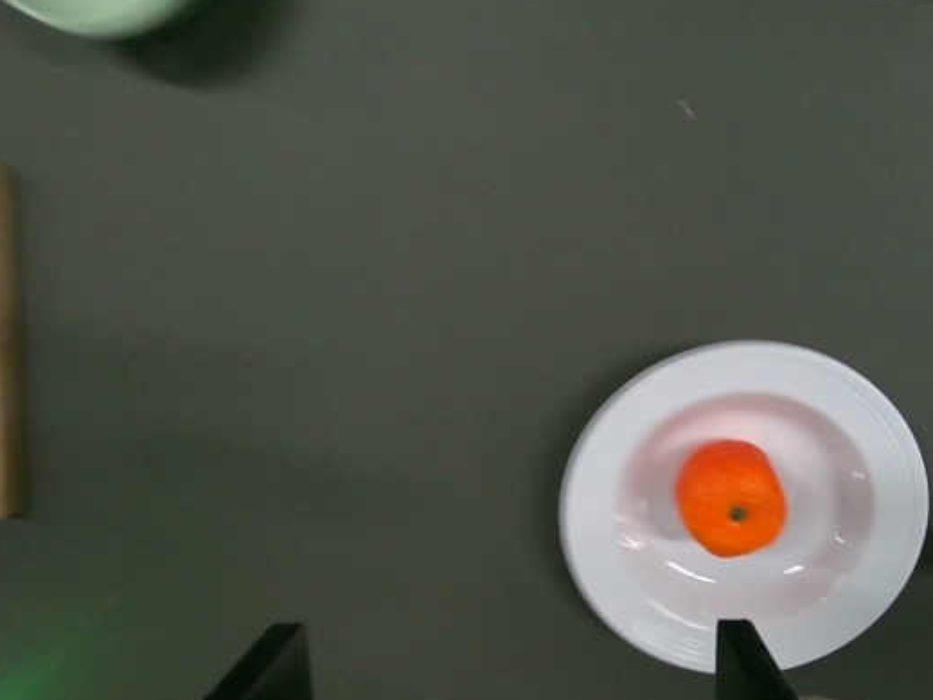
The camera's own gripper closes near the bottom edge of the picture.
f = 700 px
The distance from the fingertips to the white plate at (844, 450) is 0.312 m.
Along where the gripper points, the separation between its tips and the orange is 0.229 m.
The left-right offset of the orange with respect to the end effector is 0.105 m right.
